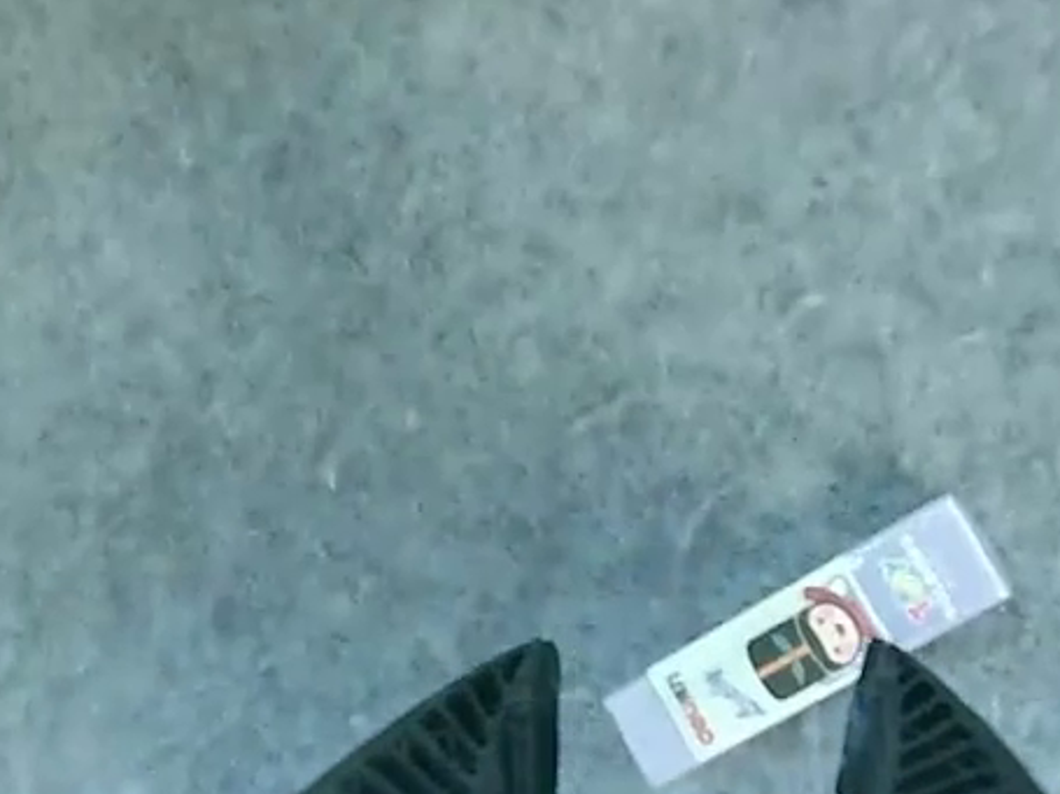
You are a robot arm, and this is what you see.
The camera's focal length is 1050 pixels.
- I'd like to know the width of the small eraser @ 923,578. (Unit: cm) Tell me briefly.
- The real-world width of the small eraser @ 923,578 is close to 1.6 centimeters.
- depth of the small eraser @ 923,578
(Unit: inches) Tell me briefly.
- The small eraser @ 923,578 is at a depth of 5.6 inches.
